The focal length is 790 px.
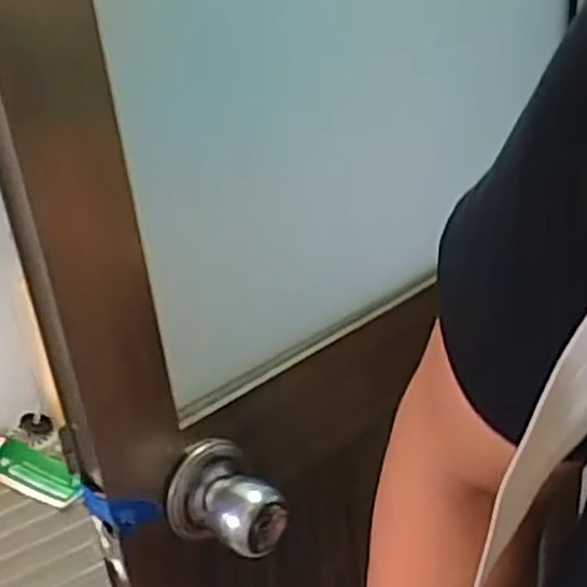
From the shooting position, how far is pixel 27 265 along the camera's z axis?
0.439 m

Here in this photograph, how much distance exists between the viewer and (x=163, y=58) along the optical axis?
449 millimetres

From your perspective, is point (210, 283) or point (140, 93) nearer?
point (140, 93)

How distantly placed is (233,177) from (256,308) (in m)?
0.164

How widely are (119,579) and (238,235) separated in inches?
10.71

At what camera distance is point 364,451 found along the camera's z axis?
66.5 cm

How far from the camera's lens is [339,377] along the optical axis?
607 millimetres

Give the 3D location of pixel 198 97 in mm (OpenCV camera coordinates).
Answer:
(-57, -116, 487)

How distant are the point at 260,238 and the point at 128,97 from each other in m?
0.183

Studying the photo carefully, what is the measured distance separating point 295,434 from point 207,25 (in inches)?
11.48

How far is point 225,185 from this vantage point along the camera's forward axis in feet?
1.883

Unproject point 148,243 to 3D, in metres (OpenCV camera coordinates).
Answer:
(-0.112, -0.037, 0.613)

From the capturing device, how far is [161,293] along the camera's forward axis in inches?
25.93

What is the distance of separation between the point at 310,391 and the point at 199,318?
0.148 meters

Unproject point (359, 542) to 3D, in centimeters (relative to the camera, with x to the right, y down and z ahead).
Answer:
(6.0, 22.6, 70.4)

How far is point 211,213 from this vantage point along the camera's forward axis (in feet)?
1.954

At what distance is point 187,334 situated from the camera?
27.32 inches

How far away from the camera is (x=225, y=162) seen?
0.552 m

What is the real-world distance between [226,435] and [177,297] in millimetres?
163
